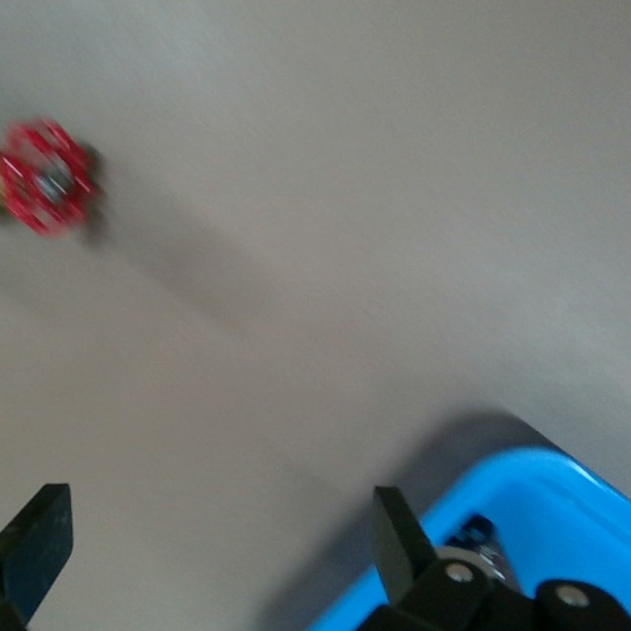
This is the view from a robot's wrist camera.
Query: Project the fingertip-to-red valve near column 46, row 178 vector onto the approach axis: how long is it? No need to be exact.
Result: 8 cm forward.
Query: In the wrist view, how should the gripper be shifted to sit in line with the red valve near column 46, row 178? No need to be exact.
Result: You'd go 9 cm to the left and 12 cm up.
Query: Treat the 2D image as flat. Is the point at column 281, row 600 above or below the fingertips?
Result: The point at column 281, row 600 appears below the fingertips in the 2D image.
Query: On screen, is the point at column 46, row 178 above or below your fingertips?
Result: The point at column 46, row 178 appears above the fingertips in the picture.
